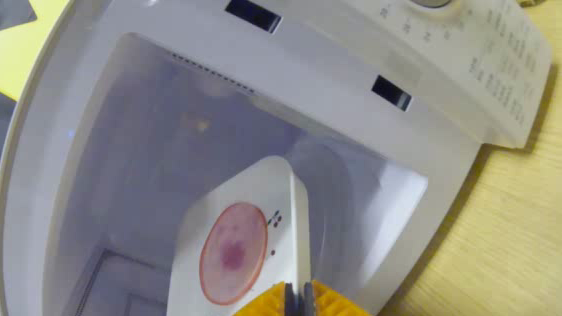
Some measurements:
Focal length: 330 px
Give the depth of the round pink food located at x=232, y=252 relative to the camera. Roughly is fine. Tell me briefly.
The camera sees the round pink food located at x=232, y=252 at a depth of 21 cm.
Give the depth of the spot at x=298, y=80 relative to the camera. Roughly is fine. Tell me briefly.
The camera sees the spot at x=298, y=80 at a depth of 14 cm.
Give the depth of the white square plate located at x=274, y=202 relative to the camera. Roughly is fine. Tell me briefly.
The camera sees the white square plate located at x=274, y=202 at a depth of 19 cm.
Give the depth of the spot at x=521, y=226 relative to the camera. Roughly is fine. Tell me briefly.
The camera sees the spot at x=521, y=226 at a depth of 14 cm.
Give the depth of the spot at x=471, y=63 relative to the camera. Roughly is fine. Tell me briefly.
The camera sees the spot at x=471, y=63 at a depth of 12 cm.
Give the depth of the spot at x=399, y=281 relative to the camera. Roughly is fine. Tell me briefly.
The camera sees the spot at x=399, y=281 at a depth of 18 cm.
